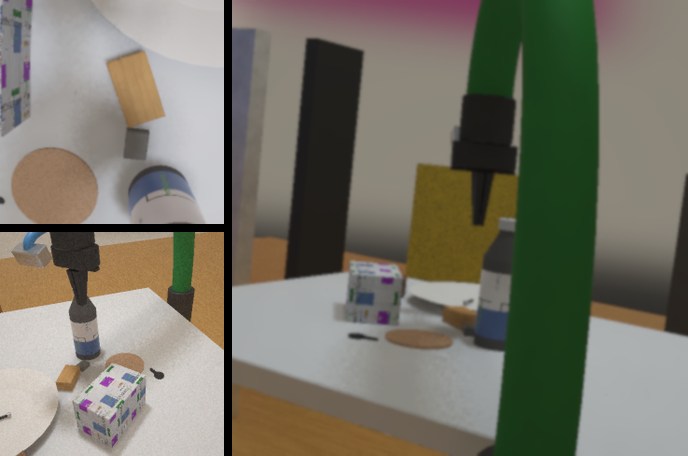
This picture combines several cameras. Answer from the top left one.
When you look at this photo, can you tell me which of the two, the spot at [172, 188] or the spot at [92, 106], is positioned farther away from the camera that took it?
The spot at [92, 106]

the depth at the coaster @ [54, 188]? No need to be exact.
27 cm

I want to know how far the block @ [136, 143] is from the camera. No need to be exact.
25 cm

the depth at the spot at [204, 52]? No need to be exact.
23 cm

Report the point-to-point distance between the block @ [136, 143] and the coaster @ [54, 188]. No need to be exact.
9 cm

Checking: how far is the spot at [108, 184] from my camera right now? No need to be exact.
27 cm

